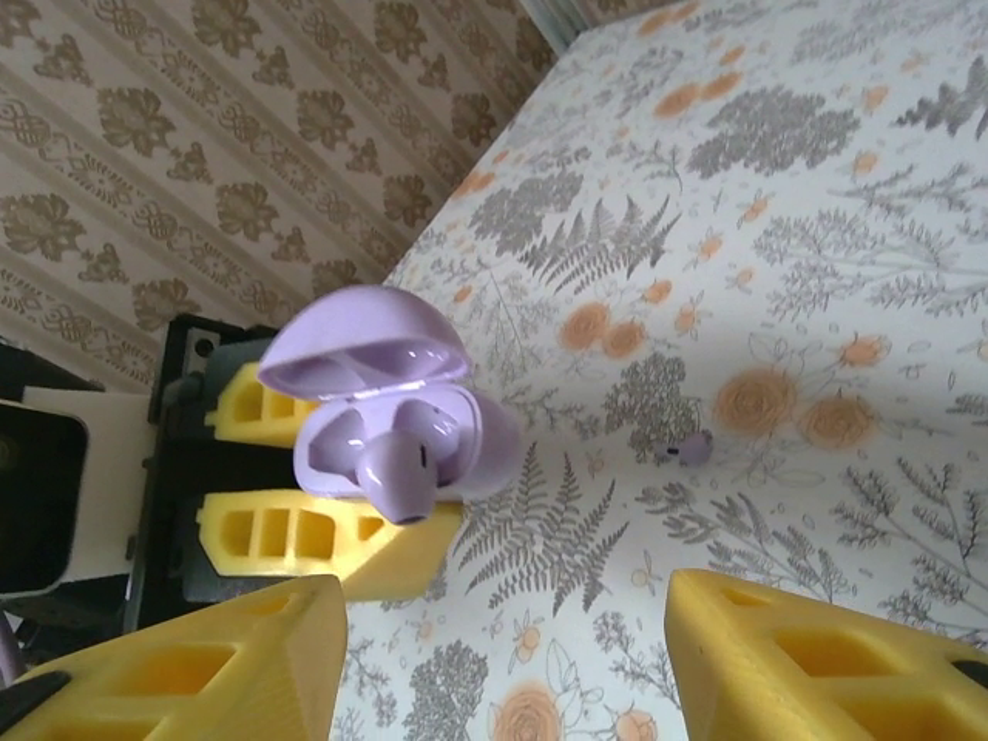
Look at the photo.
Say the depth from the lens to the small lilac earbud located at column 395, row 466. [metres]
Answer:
0.104 metres
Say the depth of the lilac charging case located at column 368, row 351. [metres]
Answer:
0.111 metres
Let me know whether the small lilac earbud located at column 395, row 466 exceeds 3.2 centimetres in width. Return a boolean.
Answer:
false
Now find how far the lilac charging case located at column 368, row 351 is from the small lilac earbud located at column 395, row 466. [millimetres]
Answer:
22 millimetres
